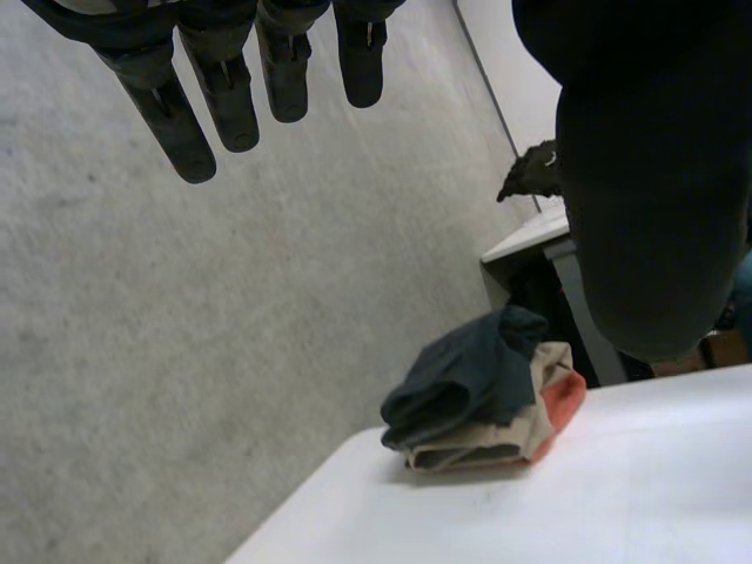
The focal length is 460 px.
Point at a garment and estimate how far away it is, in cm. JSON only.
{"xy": [471, 375], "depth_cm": 53.2}
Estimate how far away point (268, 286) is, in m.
0.894
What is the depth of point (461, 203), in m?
1.761
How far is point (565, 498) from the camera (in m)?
0.481
